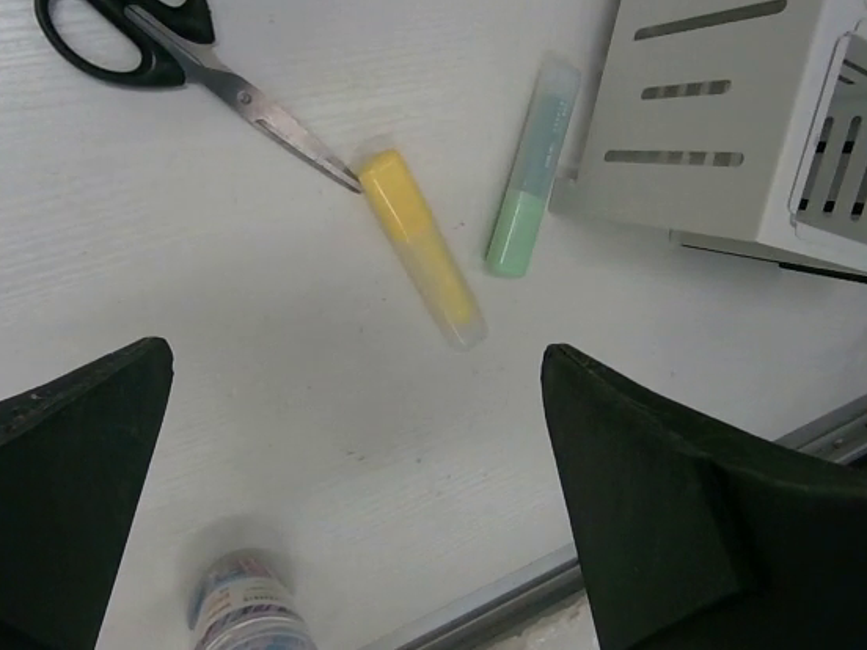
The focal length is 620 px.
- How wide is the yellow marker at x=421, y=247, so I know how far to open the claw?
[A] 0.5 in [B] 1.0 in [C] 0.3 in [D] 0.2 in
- [B] 1.0 in
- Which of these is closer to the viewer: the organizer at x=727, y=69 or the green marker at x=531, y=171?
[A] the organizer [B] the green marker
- [A] the organizer
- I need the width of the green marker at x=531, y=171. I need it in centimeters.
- 2.3 cm
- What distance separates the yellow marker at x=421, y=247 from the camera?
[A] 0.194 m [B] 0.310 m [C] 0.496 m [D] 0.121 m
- [B] 0.310 m
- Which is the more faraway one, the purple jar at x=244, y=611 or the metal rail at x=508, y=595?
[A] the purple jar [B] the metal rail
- [B] the metal rail
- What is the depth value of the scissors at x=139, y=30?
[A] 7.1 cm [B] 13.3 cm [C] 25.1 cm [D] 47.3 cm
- [C] 25.1 cm
